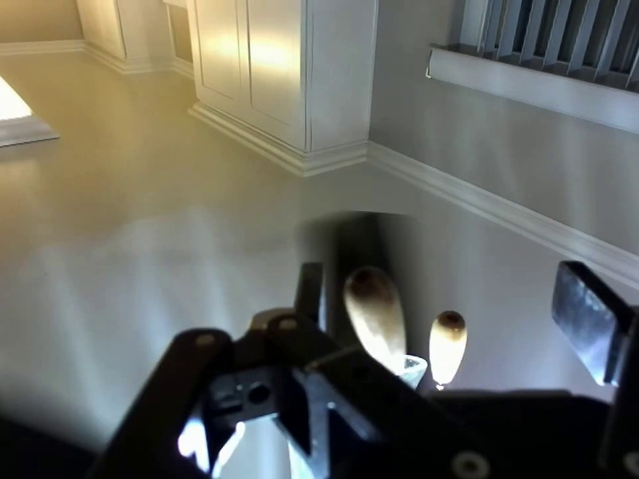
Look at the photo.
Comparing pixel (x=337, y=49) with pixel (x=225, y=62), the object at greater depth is pixel (x=225, y=62).
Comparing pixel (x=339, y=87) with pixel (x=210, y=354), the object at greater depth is pixel (x=339, y=87).
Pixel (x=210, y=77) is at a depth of 204cm.
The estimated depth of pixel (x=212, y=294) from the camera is 107cm.
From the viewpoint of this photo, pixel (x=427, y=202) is 150cm away.
